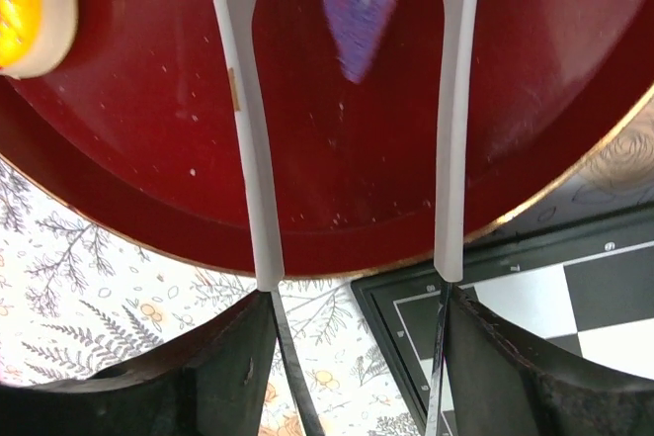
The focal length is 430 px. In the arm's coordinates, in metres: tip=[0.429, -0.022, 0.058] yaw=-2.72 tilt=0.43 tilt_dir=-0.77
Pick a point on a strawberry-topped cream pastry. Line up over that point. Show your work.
Strawberry-topped cream pastry: at (3, 37)
Going straight down, the gripper lands at: (372, 250)
Error right in the picture ≈ -0.129 m
Error up in the picture ≈ 0.081 m
Picture right, in the arm's axes = (cos(yaw), sin(yaw)) = (cos(-2.72), sin(-2.72)) = (-0.912, -0.409)
Picture up, in the arm's axes = (-sin(yaw), cos(yaw)) = (0.409, -0.912)
Move = error right × picture right + error up × picture up = -0.129 × (-0.912, -0.409) + 0.081 × (0.409, -0.912) = (0.151, -0.021) m
Goal = tip + move = (0.429, -0.022) + (0.151, -0.021) = (0.580, -0.043) m
Distance to move = √(0.151² + (-0.021)²) = 0.152 m
Lined up before the move (within 0.02 m)? 0.152 ≥ 0.02, so no
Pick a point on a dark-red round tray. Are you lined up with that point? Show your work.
Dark-red round tray: at (114, 129)
Going straight down, the gripper lands at: (372, 250)
Error right in the picture ≈ -0.120 m
Error up in the picture ≈ 0.044 m
Picture right, in the arm's axes = (cos(yaw), sin(yaw)) = (cos(-2.72), sin(-2.72)) = (-0.912, -0.409)
Picture up, in the arm's axes = (-sin(yaw), cos(yaw)) = (0.409, -0.912)
Move = error right × picture right + error up × picture up = -0.120 × (-0.912, -0.409) + 0.044 × (0.409, -0.912) = (0.127, 0.009) m
Goal = tip + move = (0.429, -0.022) + (0.127, 0.009) = (0.556, -0.013) m
Distance to move = √(0.127² + 0.009²) = 0.127 m
Lined up (within 0.02 m)? 0.127 ≥ 0.02, so no
